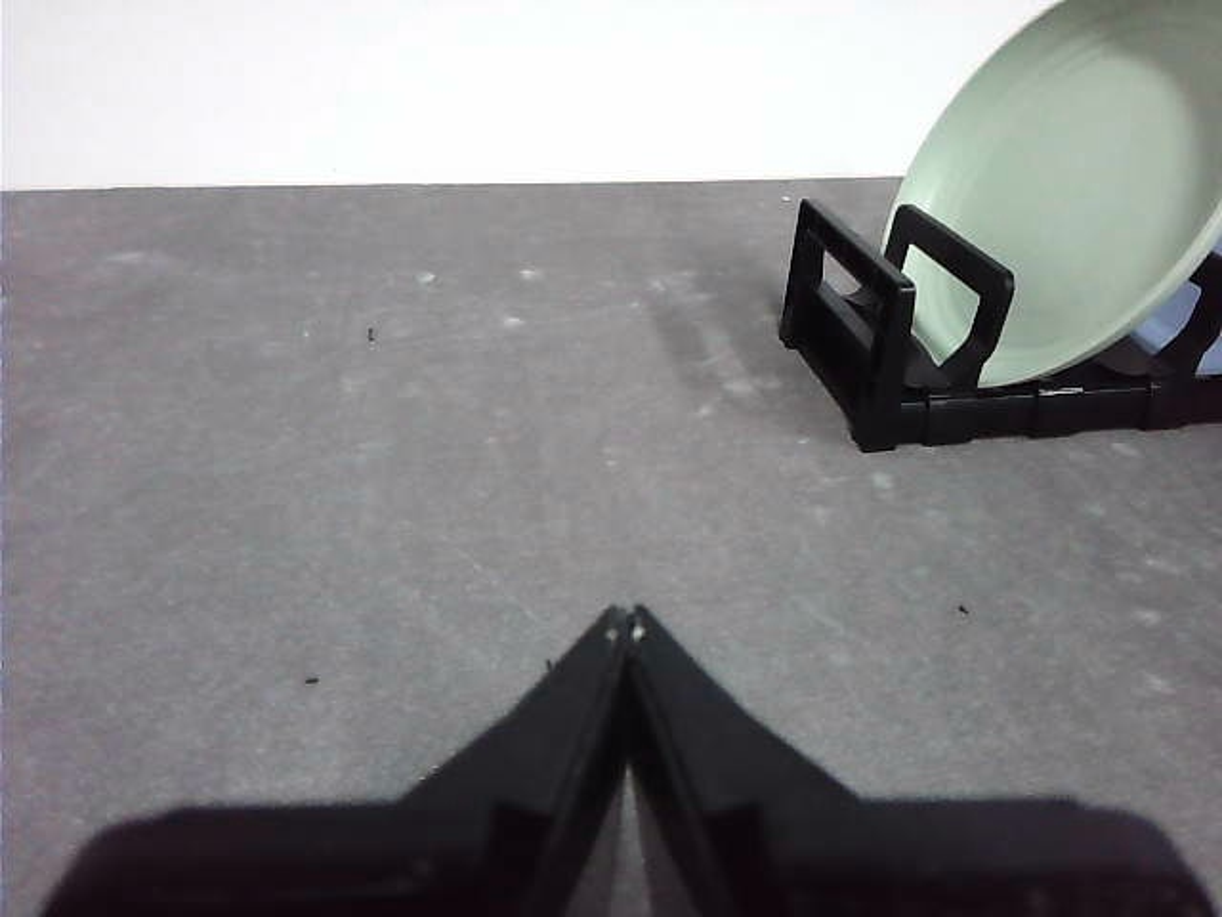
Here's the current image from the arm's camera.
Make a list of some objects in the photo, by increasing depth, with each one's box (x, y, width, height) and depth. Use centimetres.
- pale green plate: [897, 0, 325, 386]; 39.9 cm
- black dish rack: [779, 201, 443, 250]; 42.1 cm
- light blue plate: [1132, 285, 90, 91]; 42.3 cm

